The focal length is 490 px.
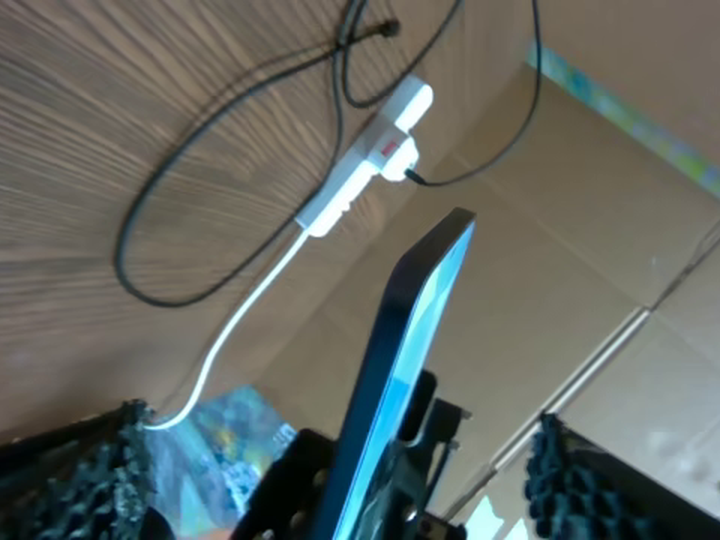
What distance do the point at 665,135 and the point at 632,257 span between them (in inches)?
8.23

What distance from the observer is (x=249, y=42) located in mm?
299

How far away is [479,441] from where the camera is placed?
893mm

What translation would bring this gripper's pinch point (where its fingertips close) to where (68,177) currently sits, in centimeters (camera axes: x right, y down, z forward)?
(-15.5, -8.4, 16.4)

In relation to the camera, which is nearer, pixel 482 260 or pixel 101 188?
pixel 101 188

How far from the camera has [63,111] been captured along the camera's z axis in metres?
0.230

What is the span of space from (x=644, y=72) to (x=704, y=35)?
0.136 metres

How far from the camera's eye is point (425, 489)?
0.774 ft

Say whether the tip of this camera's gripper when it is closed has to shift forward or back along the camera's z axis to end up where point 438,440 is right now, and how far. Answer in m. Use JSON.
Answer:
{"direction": "forward", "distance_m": 0.174}

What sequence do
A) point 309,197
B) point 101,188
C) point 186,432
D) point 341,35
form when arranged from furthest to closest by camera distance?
point 186,432
point 309,197
point 341,35
point 101,188

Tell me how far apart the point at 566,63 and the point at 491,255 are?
1.150ft

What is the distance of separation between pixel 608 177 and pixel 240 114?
0.735 m

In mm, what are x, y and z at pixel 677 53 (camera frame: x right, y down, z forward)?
(410, -280, 636)

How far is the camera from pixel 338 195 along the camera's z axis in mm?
538

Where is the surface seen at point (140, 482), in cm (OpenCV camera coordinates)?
(-4.3, 4.2, 9.4)

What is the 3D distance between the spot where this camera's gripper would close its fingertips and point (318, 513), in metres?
0.048

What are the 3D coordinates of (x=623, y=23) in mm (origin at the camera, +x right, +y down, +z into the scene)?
(354, -332, 660)

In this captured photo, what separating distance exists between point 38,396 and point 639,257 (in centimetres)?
88.4

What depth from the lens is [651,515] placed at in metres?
0.062

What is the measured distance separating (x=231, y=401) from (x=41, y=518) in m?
0.997

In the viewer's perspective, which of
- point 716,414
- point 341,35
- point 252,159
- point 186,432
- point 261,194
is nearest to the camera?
point 341,35

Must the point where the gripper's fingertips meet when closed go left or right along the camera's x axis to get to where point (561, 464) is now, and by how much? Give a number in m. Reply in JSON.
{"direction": "right", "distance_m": 0.039}

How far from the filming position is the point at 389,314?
103 mm

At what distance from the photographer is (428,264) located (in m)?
0.105

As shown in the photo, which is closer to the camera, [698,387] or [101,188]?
[101,188]

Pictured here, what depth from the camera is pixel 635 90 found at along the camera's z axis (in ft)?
2.536

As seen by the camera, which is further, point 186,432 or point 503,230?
point 186,432
